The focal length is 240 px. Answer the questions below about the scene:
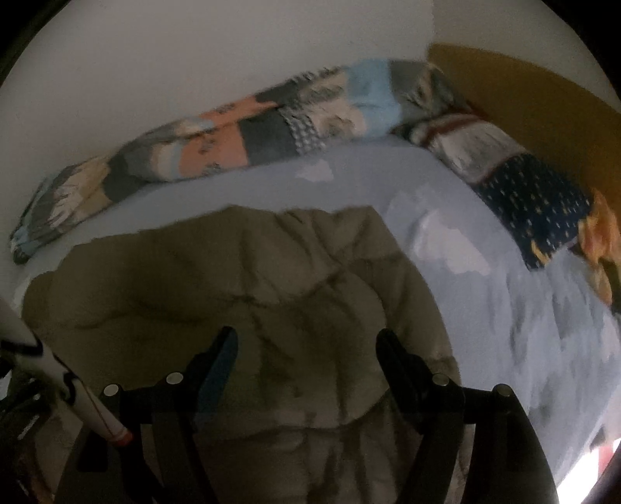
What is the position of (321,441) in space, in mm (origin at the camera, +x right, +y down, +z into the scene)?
(9, 97, 107)

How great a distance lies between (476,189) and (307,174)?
393 mm

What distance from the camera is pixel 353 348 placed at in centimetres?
14.0

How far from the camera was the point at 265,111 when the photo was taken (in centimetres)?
56.0

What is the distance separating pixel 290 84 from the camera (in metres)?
0.561

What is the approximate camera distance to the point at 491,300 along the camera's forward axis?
0.784ft

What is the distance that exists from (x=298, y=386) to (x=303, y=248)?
0.104m

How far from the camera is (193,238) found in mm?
174

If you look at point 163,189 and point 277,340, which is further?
point 163,189

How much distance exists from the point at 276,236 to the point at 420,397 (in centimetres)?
15.0

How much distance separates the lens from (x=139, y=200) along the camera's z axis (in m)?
0.503

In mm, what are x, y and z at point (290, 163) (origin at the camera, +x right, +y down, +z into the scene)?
(-38, -247, 529)

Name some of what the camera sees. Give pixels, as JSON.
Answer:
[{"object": "white pole", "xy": [58, 380]}, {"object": "yellow-brown headboard", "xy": [524, 97]}]

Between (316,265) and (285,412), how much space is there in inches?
4.38

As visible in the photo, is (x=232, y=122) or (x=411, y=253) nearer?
(x=411, y=253)

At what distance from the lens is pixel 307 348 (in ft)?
0.466

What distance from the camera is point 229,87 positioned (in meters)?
0.745

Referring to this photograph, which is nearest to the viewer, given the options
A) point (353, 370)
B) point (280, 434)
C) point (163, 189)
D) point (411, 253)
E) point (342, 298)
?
point (280, 434)
